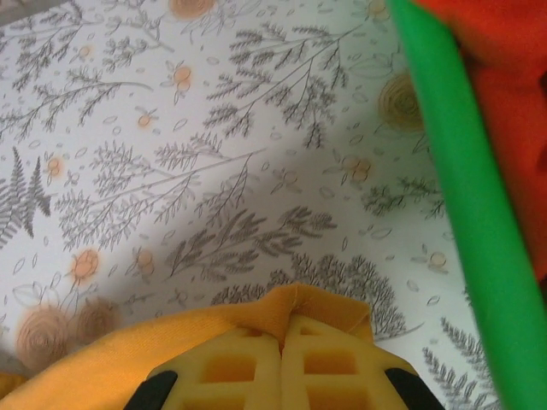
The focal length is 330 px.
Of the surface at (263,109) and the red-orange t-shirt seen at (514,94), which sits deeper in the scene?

the surface at (263,109)

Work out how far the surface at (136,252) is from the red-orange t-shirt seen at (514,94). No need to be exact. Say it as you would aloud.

twenty-one centimetres

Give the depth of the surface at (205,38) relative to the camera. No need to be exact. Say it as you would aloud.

twenty-four centimetres

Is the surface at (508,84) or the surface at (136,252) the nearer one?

the surface at (508,84)

